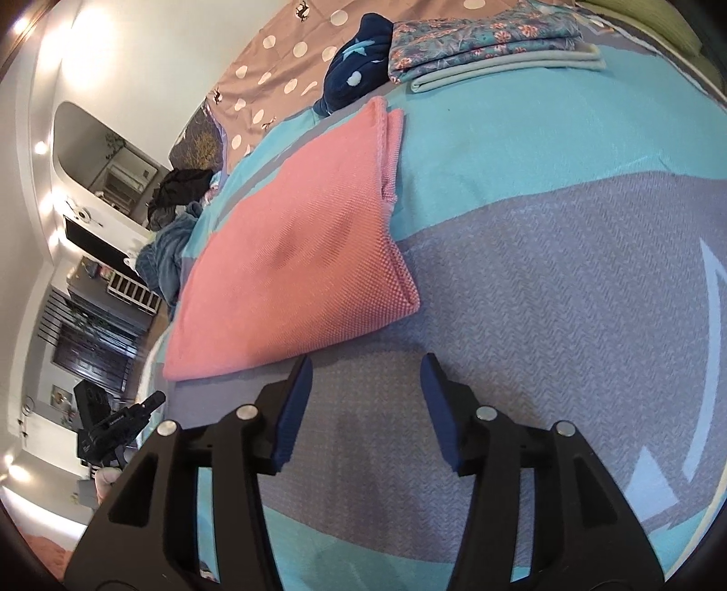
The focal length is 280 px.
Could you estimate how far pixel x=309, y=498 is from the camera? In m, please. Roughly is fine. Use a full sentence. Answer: In camera coordinates, pixel x=309, y=498 has a depth of 0.12 meters.
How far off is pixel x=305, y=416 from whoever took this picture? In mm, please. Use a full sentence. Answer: Along the camera's viewing axis, pixel x=305, y=416 is 147 millimeters out.
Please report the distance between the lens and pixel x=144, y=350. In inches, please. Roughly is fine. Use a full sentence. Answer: The distance from the camera to pixel x=144, y=350 is 137 inches.
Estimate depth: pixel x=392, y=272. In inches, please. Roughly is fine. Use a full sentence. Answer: The range from the camera to pixel x=392, y=272 is 5 inches.
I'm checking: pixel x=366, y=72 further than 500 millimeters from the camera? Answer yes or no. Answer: No.
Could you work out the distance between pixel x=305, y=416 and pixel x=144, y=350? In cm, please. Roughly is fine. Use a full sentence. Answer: Measured point to point, pixel x=305, y=416 and pixel x=144, y=350 are 500 centimeters apart.
